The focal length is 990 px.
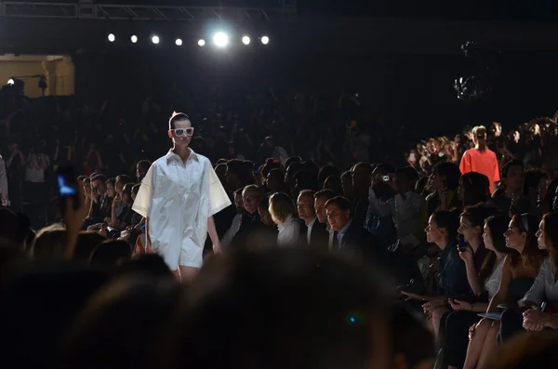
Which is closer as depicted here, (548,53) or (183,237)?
(183,237)

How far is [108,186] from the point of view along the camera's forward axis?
12570 mm

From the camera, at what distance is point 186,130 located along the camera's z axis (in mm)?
7012

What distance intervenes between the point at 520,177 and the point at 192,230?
259 centimetres

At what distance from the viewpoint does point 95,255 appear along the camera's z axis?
8.26 feet

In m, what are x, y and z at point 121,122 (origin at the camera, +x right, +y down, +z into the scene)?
(-3.22, -1.27, 20.28)

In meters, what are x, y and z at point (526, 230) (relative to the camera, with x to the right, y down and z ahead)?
(1.40, 0.26, 5.62)

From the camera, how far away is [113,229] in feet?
37.1

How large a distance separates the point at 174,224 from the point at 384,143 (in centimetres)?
1366

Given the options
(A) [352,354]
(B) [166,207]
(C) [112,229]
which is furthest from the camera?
(C) [112,229]

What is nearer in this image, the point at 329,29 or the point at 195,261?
the point at 195,261

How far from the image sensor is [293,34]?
21734 millimetres

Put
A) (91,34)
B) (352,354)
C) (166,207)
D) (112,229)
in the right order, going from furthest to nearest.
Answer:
(91,34) → (112,229) → (166,207) → (352,354)

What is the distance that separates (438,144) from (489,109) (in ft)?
28.3

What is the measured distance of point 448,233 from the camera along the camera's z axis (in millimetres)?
6598

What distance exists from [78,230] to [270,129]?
57.1ft

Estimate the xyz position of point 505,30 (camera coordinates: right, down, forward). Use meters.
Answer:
(5.00, -3.41, 21.91)

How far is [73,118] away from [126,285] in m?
19.6

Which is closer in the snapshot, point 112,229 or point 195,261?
point 195,261

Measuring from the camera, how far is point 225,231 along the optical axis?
29.8ft

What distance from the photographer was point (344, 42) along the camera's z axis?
22391mm

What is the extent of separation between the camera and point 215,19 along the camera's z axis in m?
20.3

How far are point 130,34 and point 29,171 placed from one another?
454 cm
